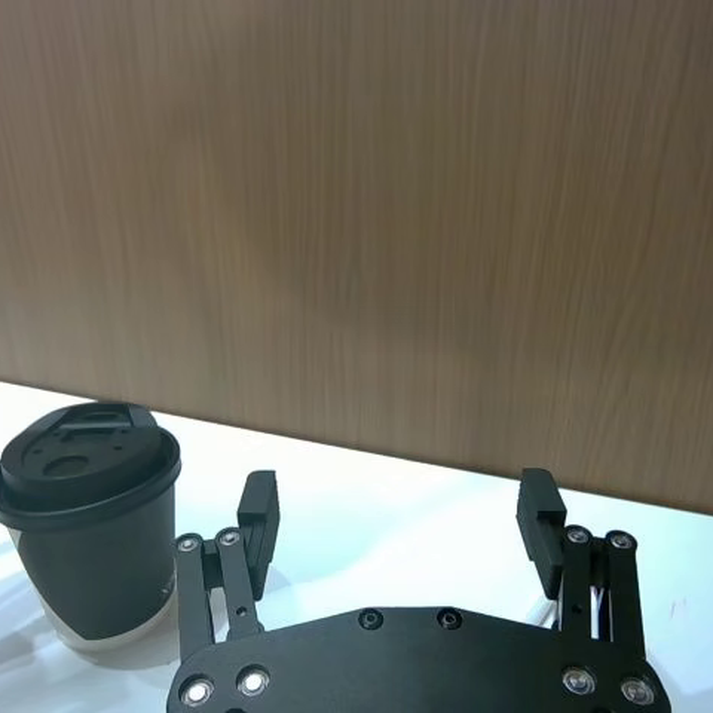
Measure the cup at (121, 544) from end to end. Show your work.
Physical span ≈ 12.1 cm
Opposite edges: (49, 413), (161, 617)
Span in the image = sqrt((161 - 49)^2 + (617 - 413)^2) = 233 px
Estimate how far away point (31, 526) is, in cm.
24.7
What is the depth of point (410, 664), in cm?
10.7
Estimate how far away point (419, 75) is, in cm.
36.7
